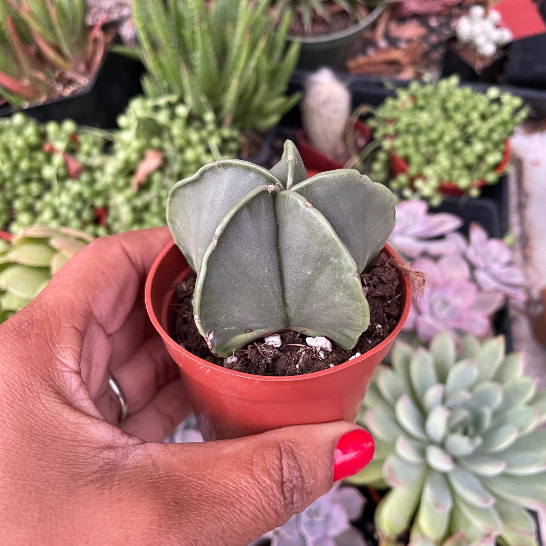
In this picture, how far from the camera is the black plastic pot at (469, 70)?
The depth is 43.0 cm.
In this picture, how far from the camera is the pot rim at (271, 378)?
The depth is 15.7 cm.
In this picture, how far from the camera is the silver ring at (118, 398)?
The depth is 22.2 cm.
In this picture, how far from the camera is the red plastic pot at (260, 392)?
The depth is 16.4 cm.
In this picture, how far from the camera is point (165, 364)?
The depth is 24.5 cm.
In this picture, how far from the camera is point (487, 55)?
The depth is 42.2 cm.
